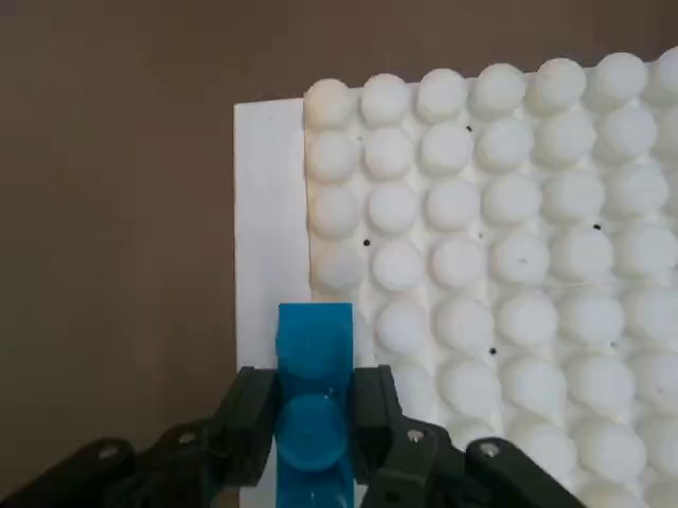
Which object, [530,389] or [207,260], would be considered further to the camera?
[207,260]

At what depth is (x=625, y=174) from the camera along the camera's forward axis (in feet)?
0.69

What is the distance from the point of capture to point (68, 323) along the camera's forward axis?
24.6 cm

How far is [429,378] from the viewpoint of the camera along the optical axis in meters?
0.20

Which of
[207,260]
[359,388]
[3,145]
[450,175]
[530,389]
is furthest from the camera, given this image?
[3,145]

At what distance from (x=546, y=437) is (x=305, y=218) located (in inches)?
6.61

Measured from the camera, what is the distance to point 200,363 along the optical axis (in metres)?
0.24

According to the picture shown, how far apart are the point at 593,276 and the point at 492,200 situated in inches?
2.47

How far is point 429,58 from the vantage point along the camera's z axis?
0.859 ft

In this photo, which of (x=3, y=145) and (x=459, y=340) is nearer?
(x=459, y=340)

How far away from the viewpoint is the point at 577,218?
21.0 centimetres

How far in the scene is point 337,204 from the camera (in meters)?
0.22

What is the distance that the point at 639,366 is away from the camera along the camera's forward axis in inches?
7.87

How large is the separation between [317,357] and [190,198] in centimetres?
15.8

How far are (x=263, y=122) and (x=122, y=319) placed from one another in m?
0.15

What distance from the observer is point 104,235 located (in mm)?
252

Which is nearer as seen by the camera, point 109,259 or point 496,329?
point 496,329

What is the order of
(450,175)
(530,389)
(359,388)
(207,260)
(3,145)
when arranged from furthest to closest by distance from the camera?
(3,145) → (207,260) → (450,175) → (530,389) → (359,388)

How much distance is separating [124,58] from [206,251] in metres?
0.15

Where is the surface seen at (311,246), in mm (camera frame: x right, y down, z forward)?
(-17, -7, 228)

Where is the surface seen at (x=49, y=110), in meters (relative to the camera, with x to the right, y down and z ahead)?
(-0.194, -0.098, 0.269)

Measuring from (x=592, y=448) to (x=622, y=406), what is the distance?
27mm

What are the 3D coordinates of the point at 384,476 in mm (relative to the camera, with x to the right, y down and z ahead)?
(9, 46, 85)
